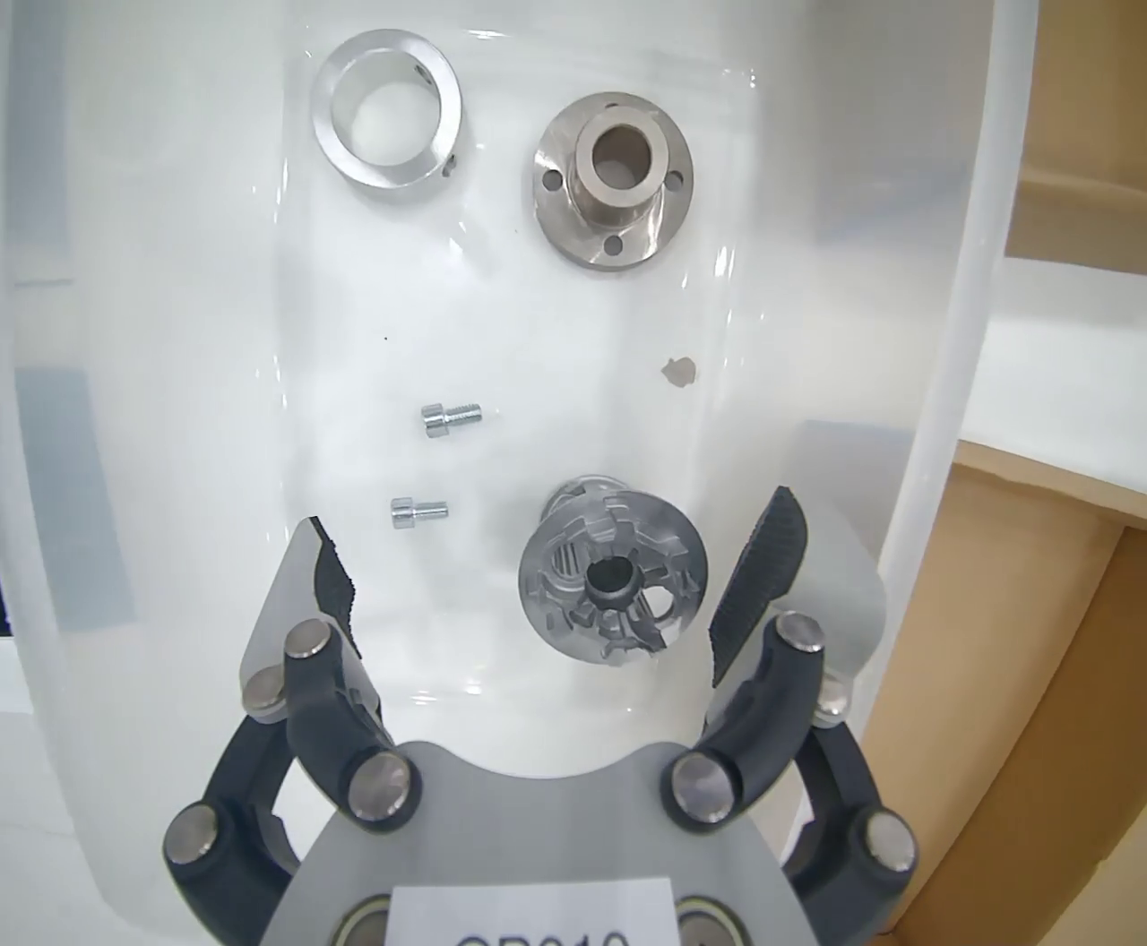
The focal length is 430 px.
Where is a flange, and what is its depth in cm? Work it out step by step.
Position in the image: (611, 162)
Edge pixels: (613, 92), (613, 270)
Apparent size = 270 - 92 = 178 px
Physical size ~ 6.4 cm
Distance from the camera = focal length * physical size / apparent size = 430 * 6.4 / 178 = 15.5 cm
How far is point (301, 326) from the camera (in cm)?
16.9
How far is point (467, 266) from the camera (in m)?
0.168
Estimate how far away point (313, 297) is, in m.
0.167
